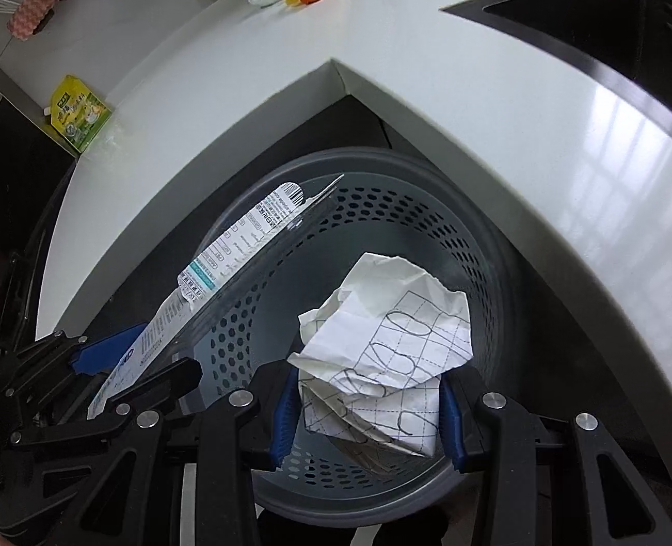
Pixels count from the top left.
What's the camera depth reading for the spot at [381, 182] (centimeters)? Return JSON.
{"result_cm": 23.2}
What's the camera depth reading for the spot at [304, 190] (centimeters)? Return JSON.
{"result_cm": 26.2}
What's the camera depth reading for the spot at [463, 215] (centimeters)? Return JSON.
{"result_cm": 17.7}
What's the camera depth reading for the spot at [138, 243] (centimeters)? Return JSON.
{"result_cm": 23.4}
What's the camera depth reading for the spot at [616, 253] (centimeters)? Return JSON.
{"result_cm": 7.5}
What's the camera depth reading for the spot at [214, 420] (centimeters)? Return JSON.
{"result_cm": 7.0}
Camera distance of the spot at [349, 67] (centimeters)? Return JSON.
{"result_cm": 17.4}
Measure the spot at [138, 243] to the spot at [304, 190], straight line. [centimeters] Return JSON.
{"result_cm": 15.4}
